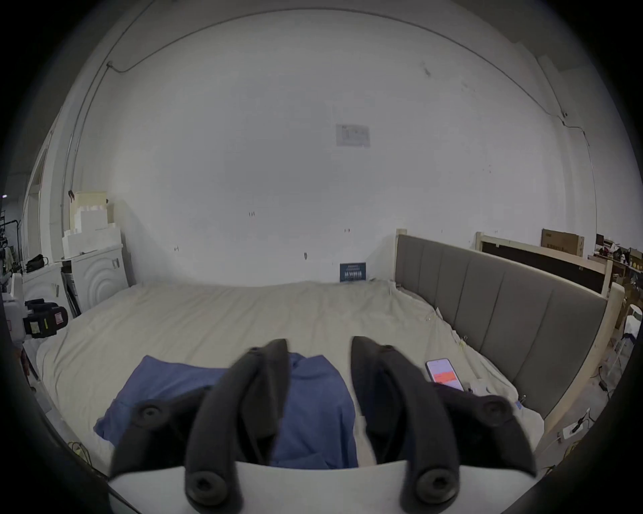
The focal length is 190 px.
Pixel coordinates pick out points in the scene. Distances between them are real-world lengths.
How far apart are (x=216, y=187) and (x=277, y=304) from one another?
0.86m

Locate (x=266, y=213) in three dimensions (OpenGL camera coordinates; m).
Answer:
(-0.348, 0.277, -1.143)

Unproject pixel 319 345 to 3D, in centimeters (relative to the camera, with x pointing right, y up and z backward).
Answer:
(-0.7, -28.9, -58.8)

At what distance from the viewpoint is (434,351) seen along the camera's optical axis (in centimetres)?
47.8

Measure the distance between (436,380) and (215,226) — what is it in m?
1.37

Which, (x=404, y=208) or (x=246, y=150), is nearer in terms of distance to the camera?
(x=246, y=150)

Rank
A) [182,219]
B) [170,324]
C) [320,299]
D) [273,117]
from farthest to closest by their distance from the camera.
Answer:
[182,219] > [273,117] > [320,299] > [170,324]

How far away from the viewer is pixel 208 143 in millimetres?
1004

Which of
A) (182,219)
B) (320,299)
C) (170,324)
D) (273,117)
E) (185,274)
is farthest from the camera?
(185,274)

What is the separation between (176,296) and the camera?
2.995 ft

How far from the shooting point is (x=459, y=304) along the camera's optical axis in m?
0.53

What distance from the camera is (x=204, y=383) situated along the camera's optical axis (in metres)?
0.38

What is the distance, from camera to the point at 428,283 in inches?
29.75

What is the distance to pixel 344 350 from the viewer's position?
556 mm

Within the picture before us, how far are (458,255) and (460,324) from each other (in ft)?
0.80

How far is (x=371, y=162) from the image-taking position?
3.654ft

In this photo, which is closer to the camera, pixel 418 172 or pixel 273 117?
pixel 273 117

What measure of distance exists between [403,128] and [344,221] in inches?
32.32

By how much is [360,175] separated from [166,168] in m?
1.42

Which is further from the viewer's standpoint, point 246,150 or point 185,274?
point 185,274

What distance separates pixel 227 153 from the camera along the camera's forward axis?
103.6 cm

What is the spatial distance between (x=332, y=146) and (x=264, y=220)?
0.64 m

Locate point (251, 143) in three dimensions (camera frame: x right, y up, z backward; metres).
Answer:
(-0.457, 0.743, -1.036)
